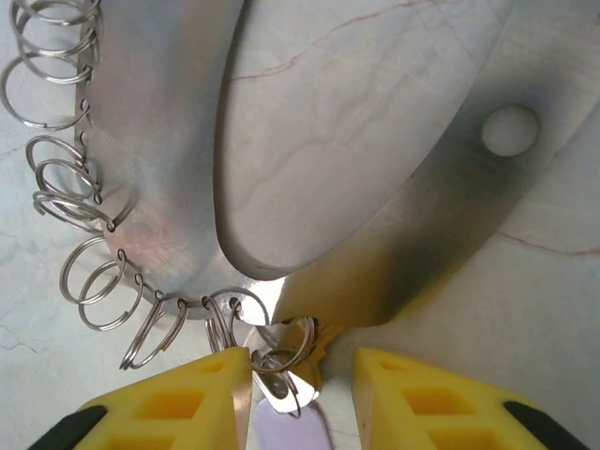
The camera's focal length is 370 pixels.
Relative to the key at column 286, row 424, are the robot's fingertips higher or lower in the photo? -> In the photo, the robot's fingertips appear higher than the key at column 286, row 424.
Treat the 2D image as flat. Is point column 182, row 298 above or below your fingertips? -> Point column 182, row 298 appears above the fingertips in the 2D image.
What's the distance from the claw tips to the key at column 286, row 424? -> It measures 26mm.
